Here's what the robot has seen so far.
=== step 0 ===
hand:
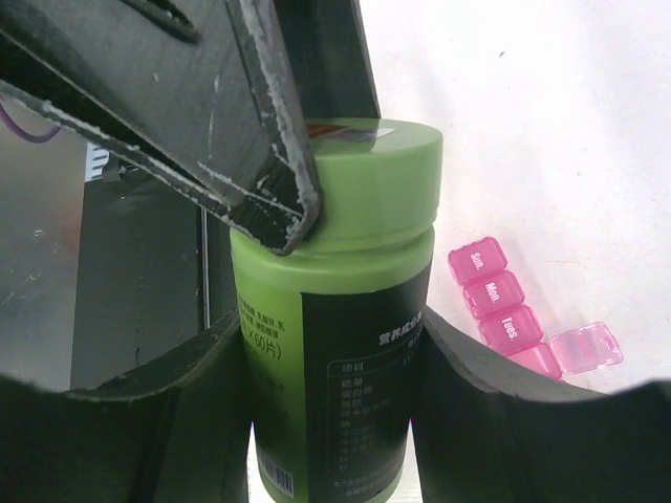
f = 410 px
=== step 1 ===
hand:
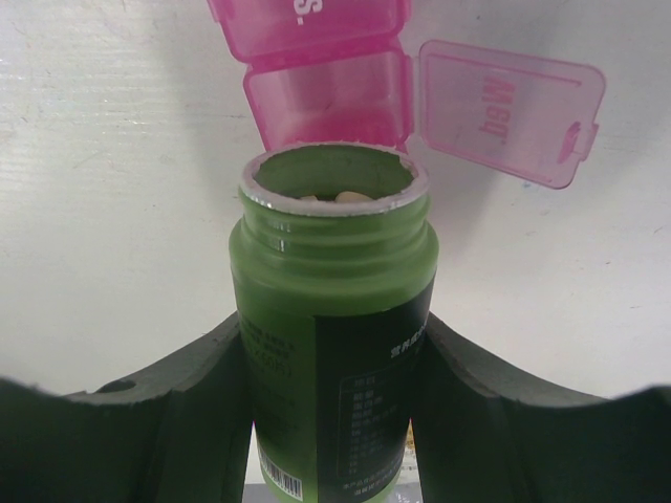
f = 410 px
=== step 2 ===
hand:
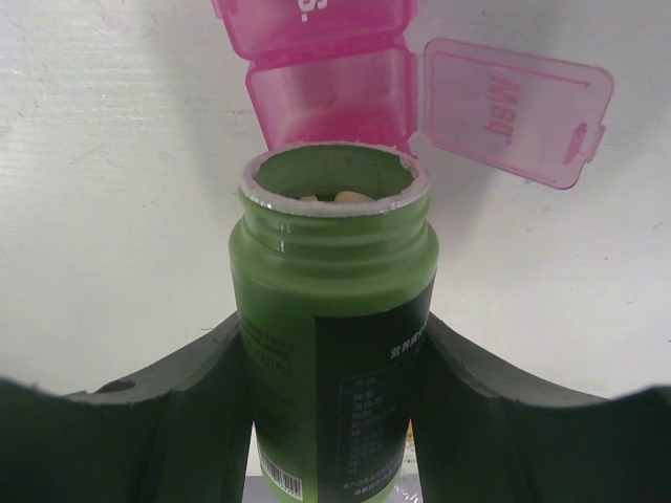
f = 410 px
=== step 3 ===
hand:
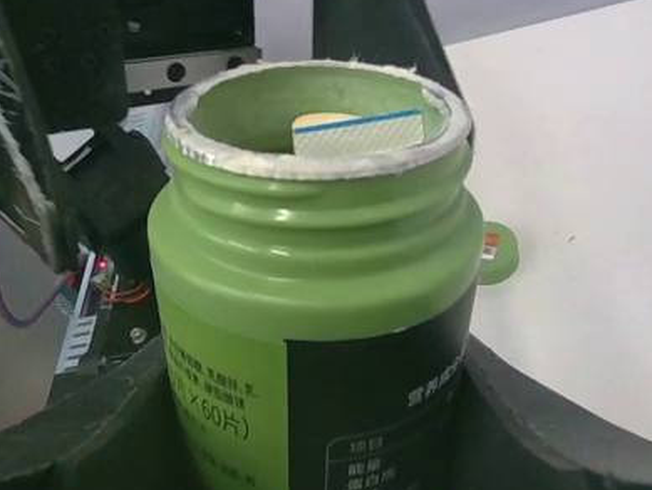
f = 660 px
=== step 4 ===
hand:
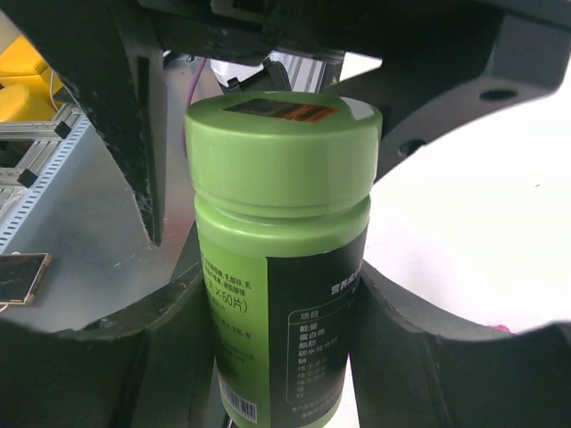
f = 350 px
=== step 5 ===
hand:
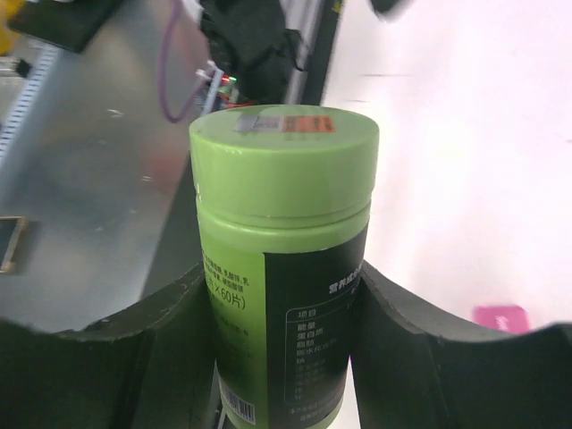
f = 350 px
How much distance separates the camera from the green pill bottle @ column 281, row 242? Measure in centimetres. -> ~8.2 cm
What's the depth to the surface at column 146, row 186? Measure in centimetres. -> ~46.3 cm
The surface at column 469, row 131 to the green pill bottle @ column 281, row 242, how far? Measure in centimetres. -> ~38.2 cm
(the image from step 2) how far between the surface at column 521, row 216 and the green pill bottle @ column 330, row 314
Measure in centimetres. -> ~11.4 cm
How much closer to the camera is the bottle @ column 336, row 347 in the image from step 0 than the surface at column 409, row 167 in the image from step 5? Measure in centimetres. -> 29.8 cm
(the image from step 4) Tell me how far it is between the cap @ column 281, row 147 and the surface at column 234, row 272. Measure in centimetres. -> ~3.6 cm
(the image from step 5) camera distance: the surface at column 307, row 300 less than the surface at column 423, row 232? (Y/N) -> Y
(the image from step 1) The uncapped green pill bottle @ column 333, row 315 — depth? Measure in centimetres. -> ~8.3 cm
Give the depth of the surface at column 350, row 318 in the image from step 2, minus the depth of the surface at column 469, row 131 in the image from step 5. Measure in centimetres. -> -30.3 cm
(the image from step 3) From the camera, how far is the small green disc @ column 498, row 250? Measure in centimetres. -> ~49.0 cm
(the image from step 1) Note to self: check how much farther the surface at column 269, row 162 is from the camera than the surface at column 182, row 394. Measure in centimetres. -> ~3.3 cm
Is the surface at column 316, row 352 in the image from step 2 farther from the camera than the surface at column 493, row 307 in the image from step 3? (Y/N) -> N
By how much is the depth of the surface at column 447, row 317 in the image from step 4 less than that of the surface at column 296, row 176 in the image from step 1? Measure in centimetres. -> 2.4 cm
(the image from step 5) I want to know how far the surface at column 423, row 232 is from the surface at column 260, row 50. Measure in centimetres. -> ~25.4 cm
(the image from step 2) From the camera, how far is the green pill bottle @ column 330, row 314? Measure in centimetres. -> ~8.3 cm
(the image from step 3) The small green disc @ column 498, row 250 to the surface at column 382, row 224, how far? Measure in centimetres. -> ~42.8 cm
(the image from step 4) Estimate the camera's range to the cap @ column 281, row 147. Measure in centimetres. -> ~7.2 cm
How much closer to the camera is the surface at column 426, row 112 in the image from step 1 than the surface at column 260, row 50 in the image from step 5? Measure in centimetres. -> 26.2 cm
